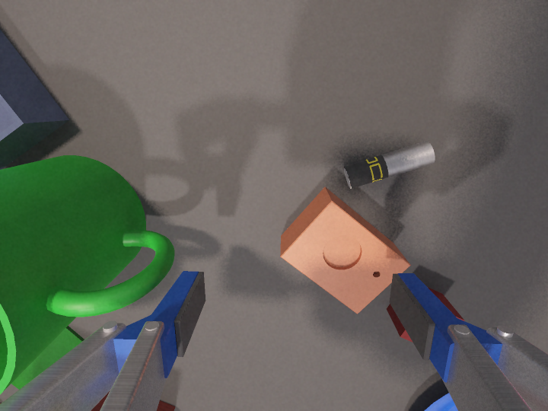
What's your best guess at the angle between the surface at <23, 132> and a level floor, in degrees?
90
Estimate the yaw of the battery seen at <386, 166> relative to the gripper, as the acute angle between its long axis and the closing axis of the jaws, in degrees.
19
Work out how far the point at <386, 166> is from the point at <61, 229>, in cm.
16.9
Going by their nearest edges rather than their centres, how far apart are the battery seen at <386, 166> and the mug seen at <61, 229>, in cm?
10.8
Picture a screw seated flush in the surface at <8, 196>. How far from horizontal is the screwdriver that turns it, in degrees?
0
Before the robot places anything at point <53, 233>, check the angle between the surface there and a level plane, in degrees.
90
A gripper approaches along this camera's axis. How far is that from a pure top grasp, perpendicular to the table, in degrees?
18
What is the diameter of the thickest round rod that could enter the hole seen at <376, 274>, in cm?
0.4
